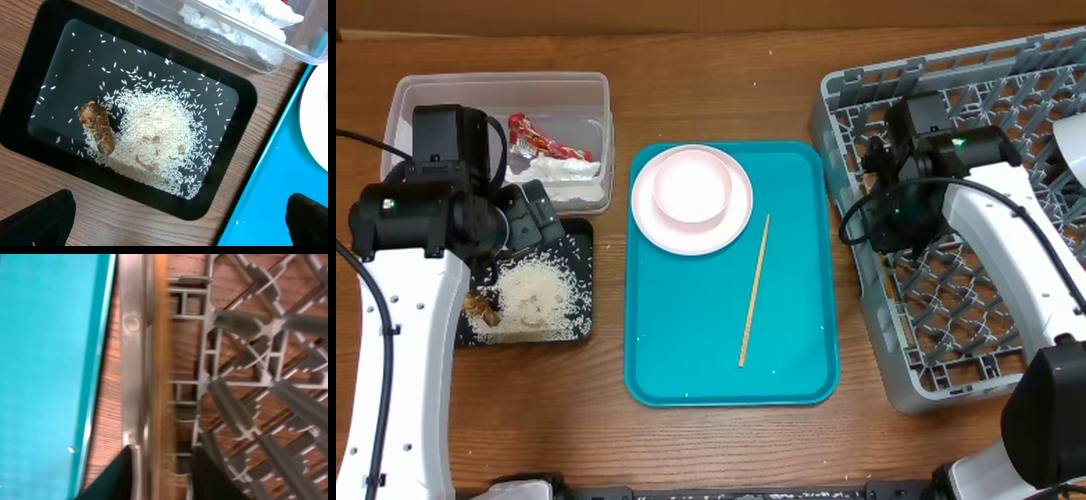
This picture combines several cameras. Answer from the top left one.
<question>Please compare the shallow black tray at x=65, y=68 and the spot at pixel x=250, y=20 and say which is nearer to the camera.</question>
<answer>That's the spot at pixel x=250, y=20.</answer>
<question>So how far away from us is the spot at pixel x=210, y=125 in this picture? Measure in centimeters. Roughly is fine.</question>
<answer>It's roughly 29 cm from the lens.</answer>
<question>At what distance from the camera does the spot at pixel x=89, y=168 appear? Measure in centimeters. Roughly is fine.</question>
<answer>Around 30 cm.</answer>
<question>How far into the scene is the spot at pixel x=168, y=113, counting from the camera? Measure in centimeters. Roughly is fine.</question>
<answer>It's 29 cm away.</answer>
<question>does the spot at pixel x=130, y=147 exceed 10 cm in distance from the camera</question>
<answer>Yes</answer>
